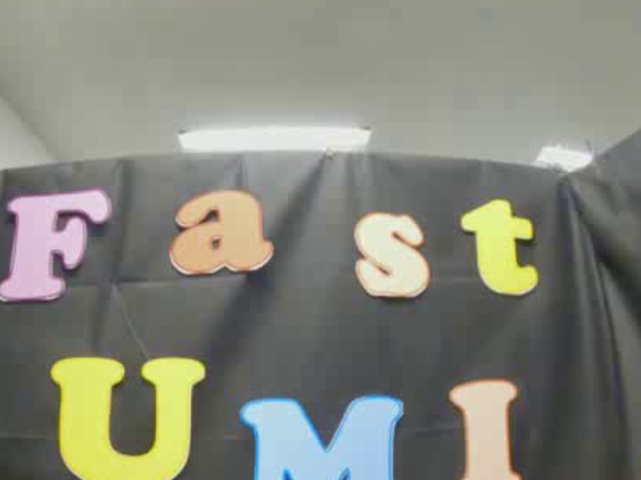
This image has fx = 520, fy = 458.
Query: How far apart are point (x=328, y=293) and point (x=412, y=156) in real space, point to point in m? Number only.
Result: 0.59
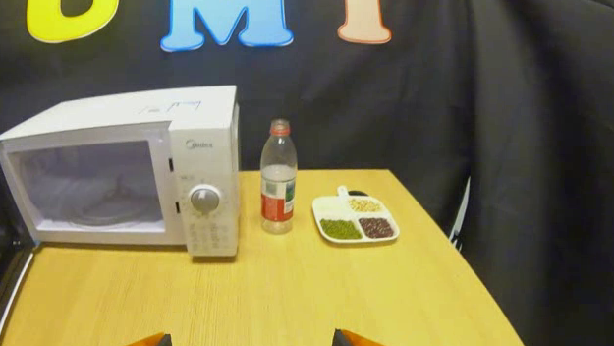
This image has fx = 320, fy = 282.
Query: How far apart are point (x=116, y=26) and the table at (x=269, y=291) in real space, point to point in m? Number only.
Result: 0.79
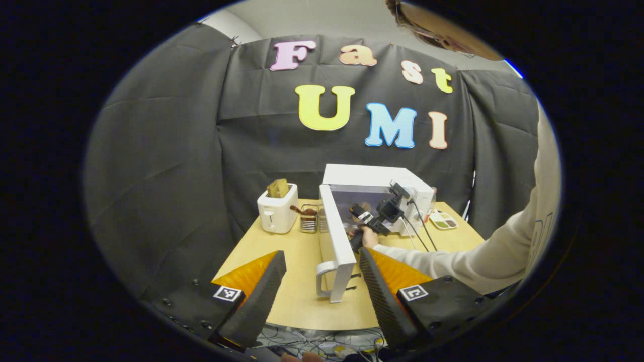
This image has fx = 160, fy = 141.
Query: How far apart are point (x=403, y=185) and the toaster at (x=276, y=211) in real space, point to point in m? Number only.
Result: 0.51
